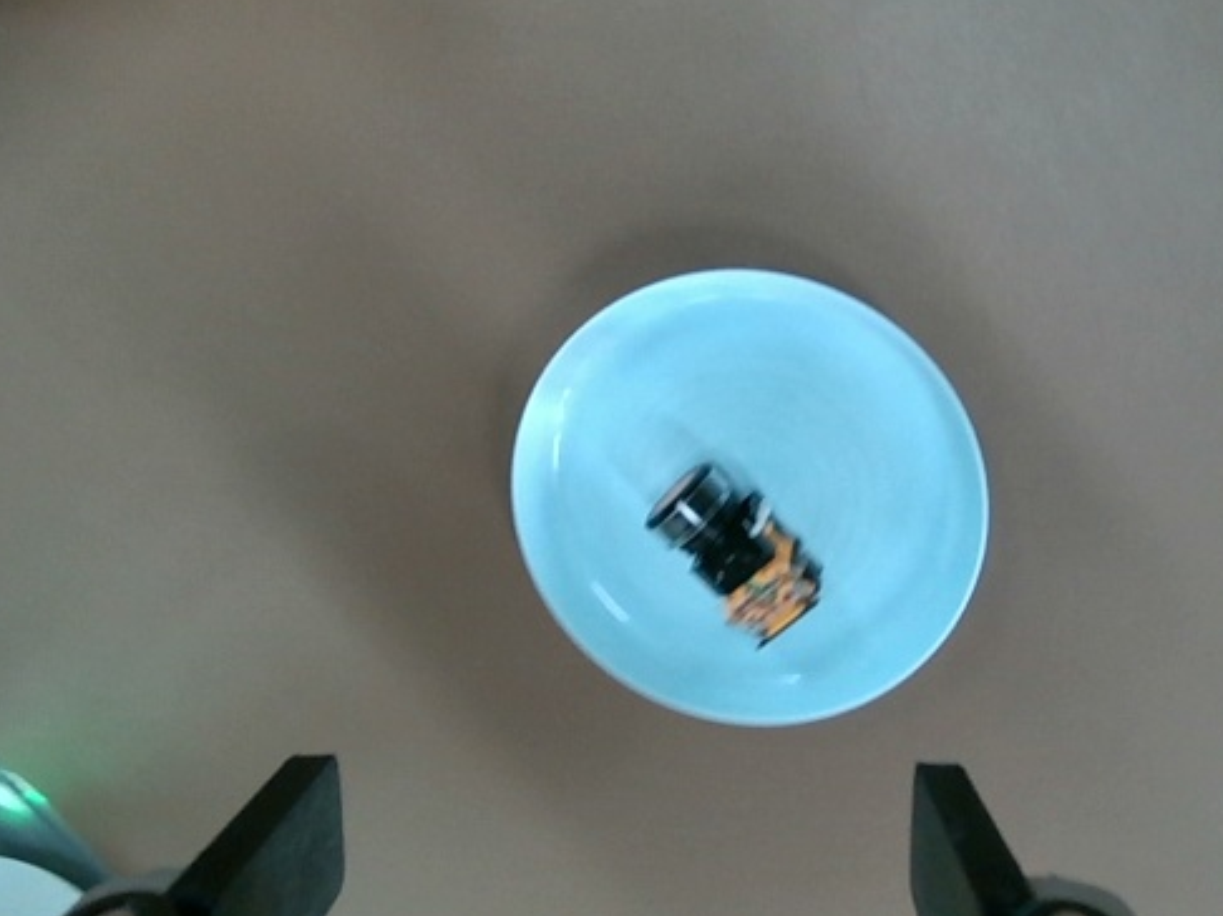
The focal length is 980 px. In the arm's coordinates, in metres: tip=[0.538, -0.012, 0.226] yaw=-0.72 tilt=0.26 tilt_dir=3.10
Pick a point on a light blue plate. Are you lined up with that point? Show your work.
Light blue plate: pixel (763, 376)
Where the gripper would land: (784, 426)
Gap right in the picture ≈ -0.008 m
Gap up in the picture ≈ 0.020 m
Picture right, in the arm's axes = (cos(yaw), sin(yaw)) = (cos(-0.72), sin(-0.72)) = (0.752, -0.659)
Picture up, in the arm's axes = (-sin(yaw), cos(yaw)) = (0.659, 0.752)
Move = gap right × picture right + gap up × picture up = -0.008 × (0.752, -0.659) + 0.020 × (0.659, 0.752) = (0.007, 0.020) m
Goal = tip + move = (0.538, -0.012) + (0.007, 0.020) = (0.545, 0.008) m
Length of the move = √(0.007² + 0.020²) = 0.021 m
Lined up (within 0.02 m)? 0.021 ≥ 0.02, so no
